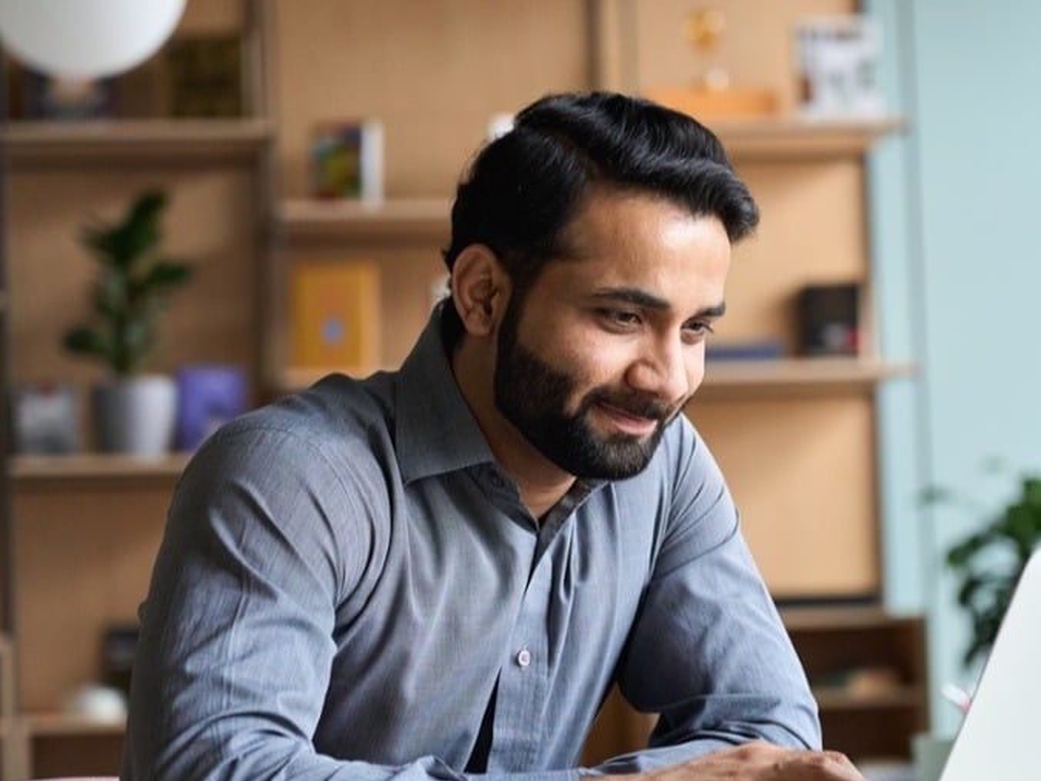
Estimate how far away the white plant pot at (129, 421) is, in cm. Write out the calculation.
Endpoints: (93, 416), (176, 416)
Physical size ≈ 18.9 cm
Size in the image = 176 - 93 = 83 px
Focal length ≈ 2100 px
Depth = focal length × physical size / size in the image = 2100 × 18.9 / 83 = 478.2 cm
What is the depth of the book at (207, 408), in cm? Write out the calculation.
Endpoints: (193, 365), (193, 452)
Physical size ≈ 20.2 cm
Size in the image = 452 - 365 = 87 px
Depth = focal length × physical size / size in the image = 2100 × 20.2 / 87 = 487.6 cm
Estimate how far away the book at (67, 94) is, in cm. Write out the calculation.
Endpoints: (23, 93), (113, 100)
Physical size ≈ 21.2 cm
Size in the image = √((113 - 23)² + (100 - 93)²) = 90 px
Depth = focal length × physical size / size in the image = 2100 × 21.2 / 90 = 494.7 cm
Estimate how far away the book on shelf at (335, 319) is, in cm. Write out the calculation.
Endpoints: (335, 262), (335, 372)
Physical size ≈ 25.5 cm
Size in the image = 372 - 262 = 110 px
Depth = focal length × physical size / size in the image = 2100 × 25.5 / 110 = 486.8 cm
